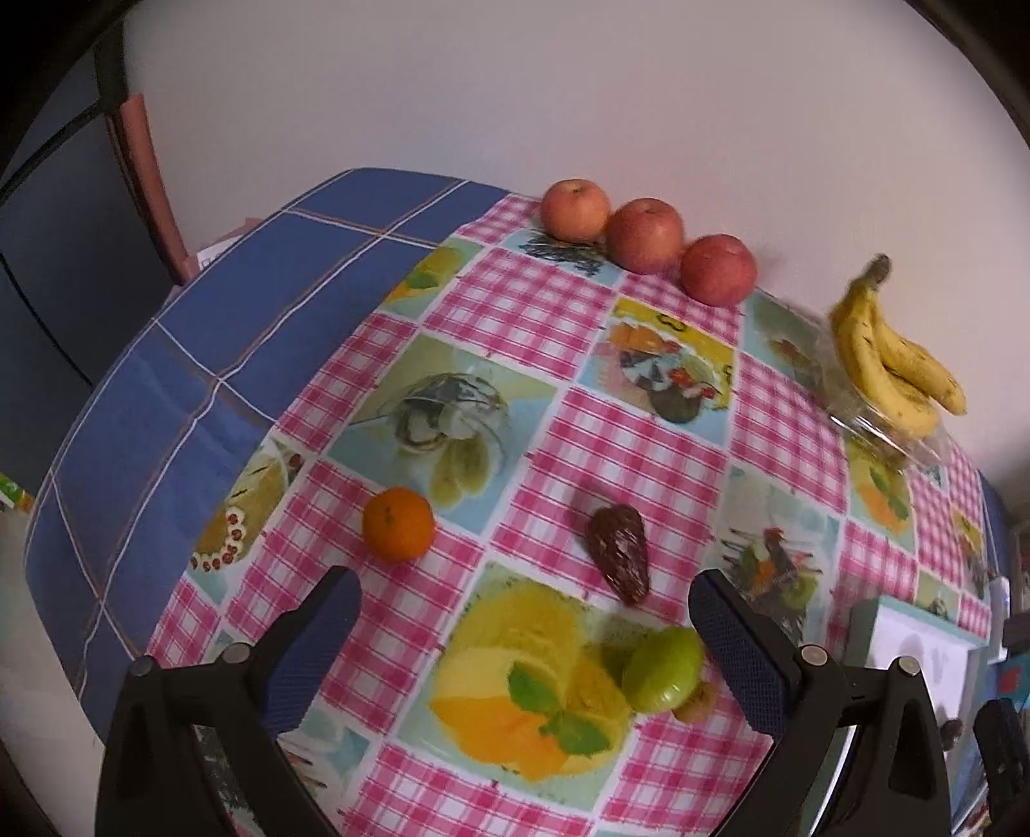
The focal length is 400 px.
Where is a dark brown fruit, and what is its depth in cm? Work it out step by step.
Position in the image: (618, 552)
Opposite edges: (592, 561), (648, 551)
Span in the image = sqrt((648 - 592)^2 + (561 - 551)^2) = 57 px
True span: about 3.0 cm
Distance from the camera = focal length * true span / span in the image = 400 * 3.0 / 57 = 21.1 cm
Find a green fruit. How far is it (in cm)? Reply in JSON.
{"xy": [662, 670], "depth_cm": 16.0}
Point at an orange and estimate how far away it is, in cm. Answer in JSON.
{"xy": [398, 523], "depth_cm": 18.6}
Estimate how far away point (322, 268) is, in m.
0.320
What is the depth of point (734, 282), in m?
0.298
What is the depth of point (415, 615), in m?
0.194
